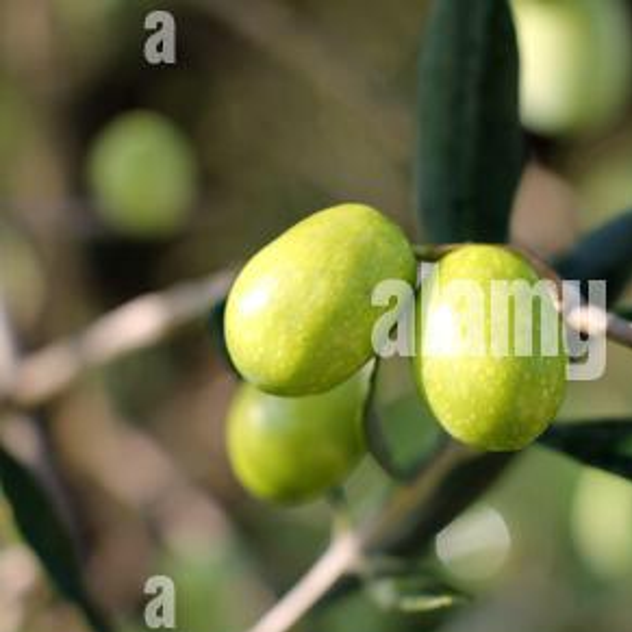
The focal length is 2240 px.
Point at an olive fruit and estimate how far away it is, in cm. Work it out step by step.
Location: (472, 352)
Opposite edges: (465, 246), (509, 450)
Apparent span = sqrt((509 - 465)^2 + (450 - 246)^2) = 209 px
Actual span: about 2.1 cm
Distance = focal length * actual span / apparent span = 2240 * 2.1 / 209 = 22.5 cm
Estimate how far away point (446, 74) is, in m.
0.27
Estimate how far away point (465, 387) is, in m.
0.23
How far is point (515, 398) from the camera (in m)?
0.23
